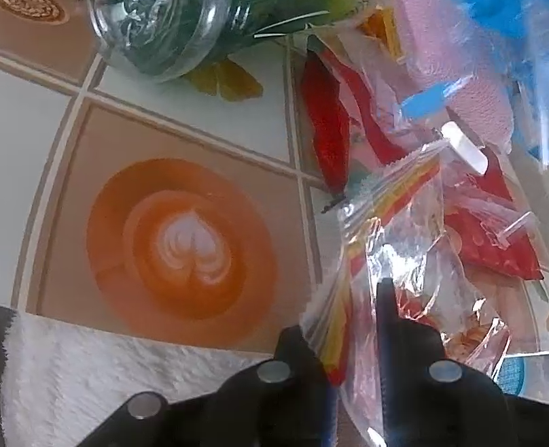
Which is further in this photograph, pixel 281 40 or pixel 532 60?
pixel 281 40

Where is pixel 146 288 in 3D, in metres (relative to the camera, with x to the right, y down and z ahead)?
(-0.041, 0.020, 0.126)

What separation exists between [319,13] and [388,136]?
0.085 metres

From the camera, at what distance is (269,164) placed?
0.184m

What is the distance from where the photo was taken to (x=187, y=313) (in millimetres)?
130

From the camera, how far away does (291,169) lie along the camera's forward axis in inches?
7.56

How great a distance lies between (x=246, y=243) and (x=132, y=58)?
8.3 centimetres

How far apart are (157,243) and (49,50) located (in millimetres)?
91

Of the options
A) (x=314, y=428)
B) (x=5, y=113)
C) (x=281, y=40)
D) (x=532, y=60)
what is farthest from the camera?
(x=281, y=40)

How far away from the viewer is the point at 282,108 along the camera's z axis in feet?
0.696

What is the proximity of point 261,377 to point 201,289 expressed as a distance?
0.193 feet

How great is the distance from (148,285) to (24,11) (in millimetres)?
128

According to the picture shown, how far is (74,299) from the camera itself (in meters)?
0.111

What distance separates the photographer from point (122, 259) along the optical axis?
0.413ft

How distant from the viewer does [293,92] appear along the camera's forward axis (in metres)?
0.225

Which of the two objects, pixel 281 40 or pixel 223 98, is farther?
pixel 281 40

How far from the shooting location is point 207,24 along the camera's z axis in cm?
12.9

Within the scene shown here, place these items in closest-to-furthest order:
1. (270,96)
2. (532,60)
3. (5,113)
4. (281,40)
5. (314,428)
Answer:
(314,428)
(5,113)
(532,60)
(270,96)
(281,40)

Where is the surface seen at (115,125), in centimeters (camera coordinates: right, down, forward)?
(-6.1, -3.5, 14.6)

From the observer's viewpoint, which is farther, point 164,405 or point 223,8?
point 223,8

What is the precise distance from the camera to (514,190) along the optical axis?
14.46 inches

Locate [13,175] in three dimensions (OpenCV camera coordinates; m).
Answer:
(-0.085, -0.013, 0.114)

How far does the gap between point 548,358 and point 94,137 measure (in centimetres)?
164.2
